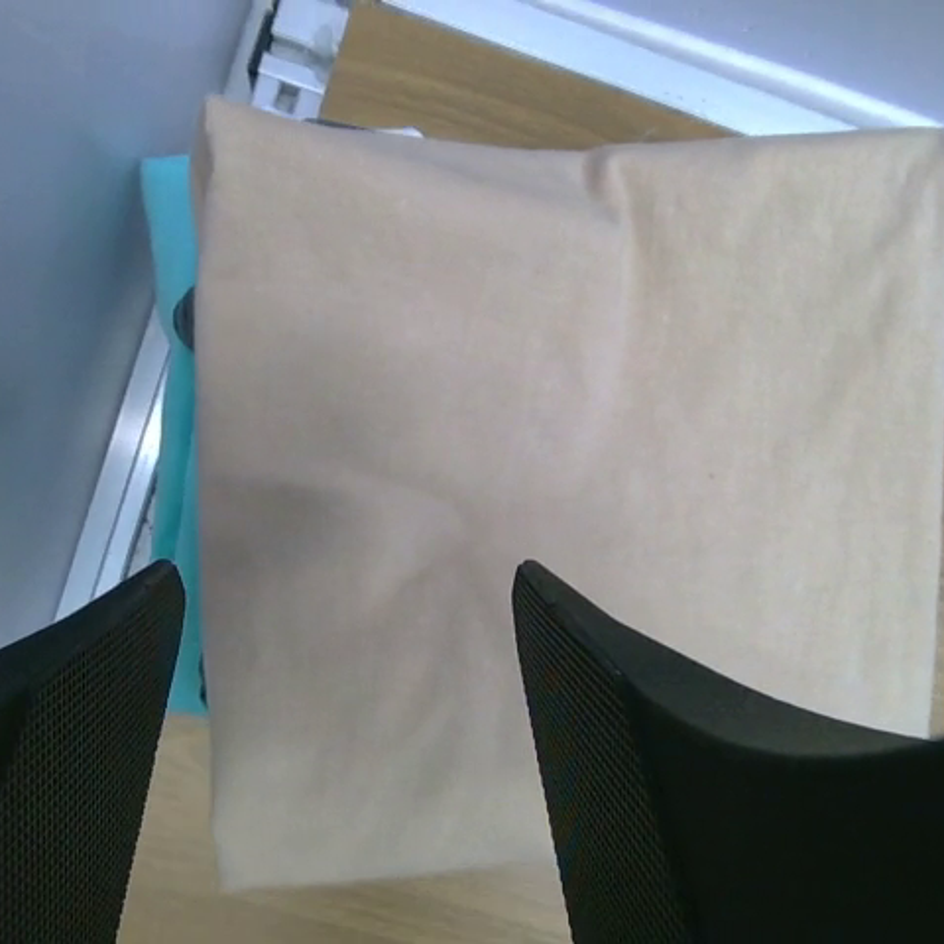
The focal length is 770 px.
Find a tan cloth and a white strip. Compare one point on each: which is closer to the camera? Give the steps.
Tan cloth: pixel (649, 368), depth ≈ 24.1 cm
White strip: pixel (553, 38), depth ≈ 32.5 cm
Depths: 24.1 < 32.5
Answer: tan cloth
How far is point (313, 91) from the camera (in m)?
0.325
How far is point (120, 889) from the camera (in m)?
0.114
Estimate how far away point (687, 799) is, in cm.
6.7
